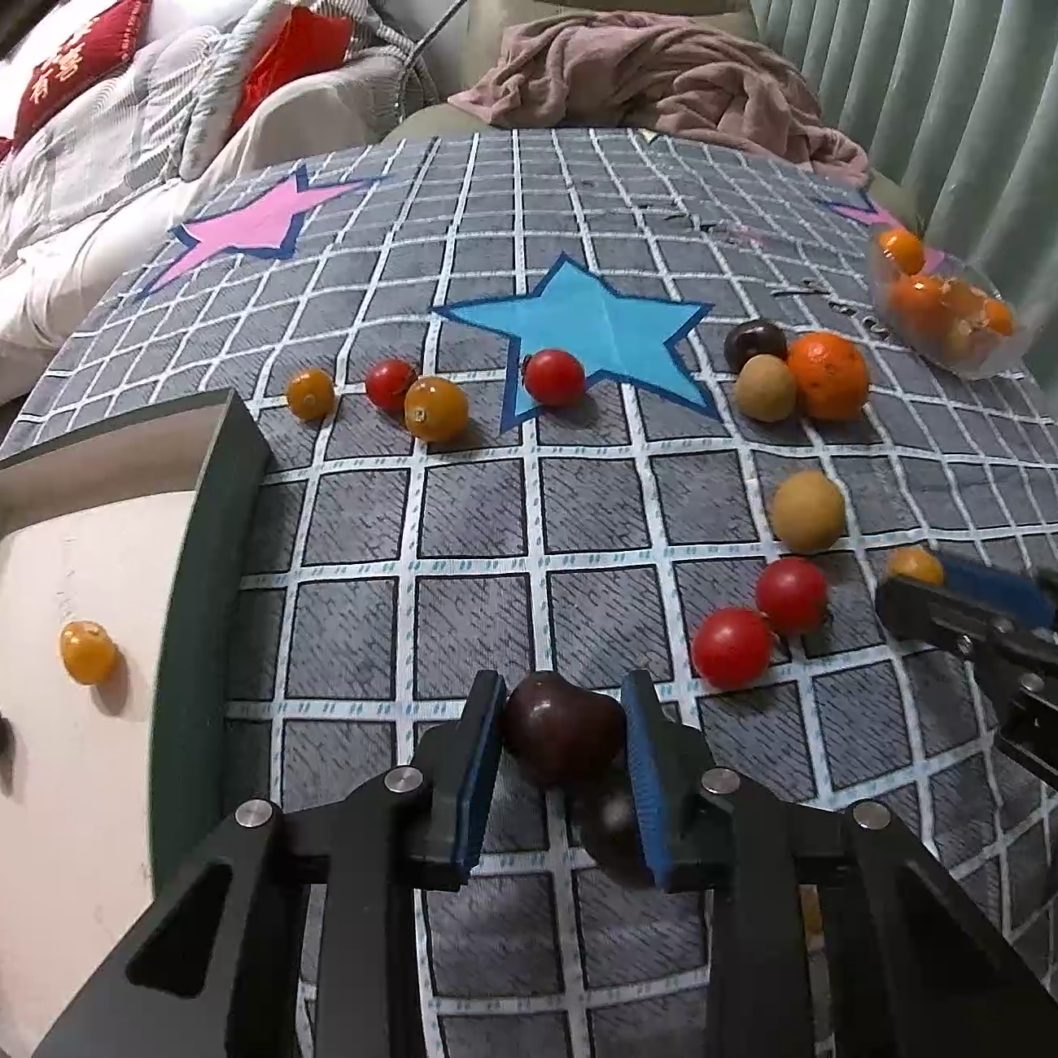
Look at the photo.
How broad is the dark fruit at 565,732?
1.1 in or so.
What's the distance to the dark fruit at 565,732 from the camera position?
Looks like 4.1 in.
